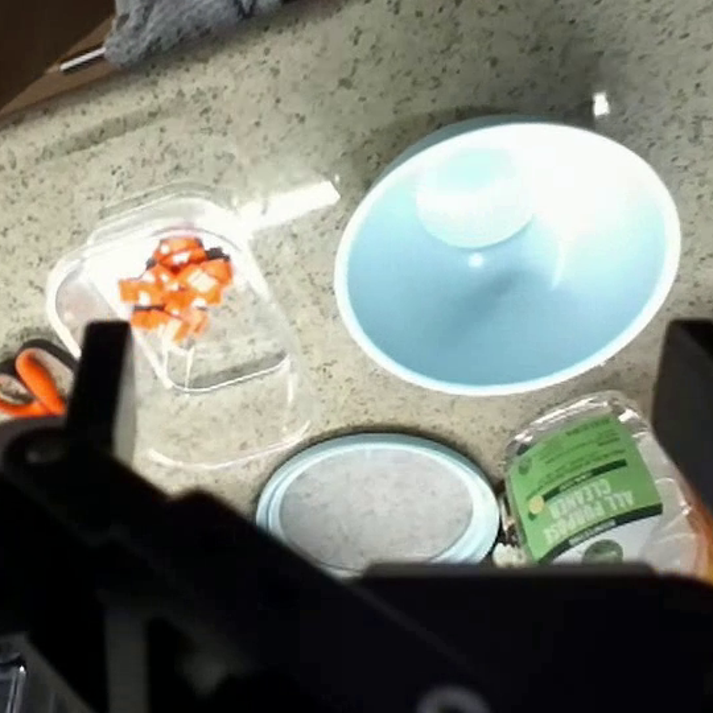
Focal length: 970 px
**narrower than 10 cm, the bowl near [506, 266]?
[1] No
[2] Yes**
1

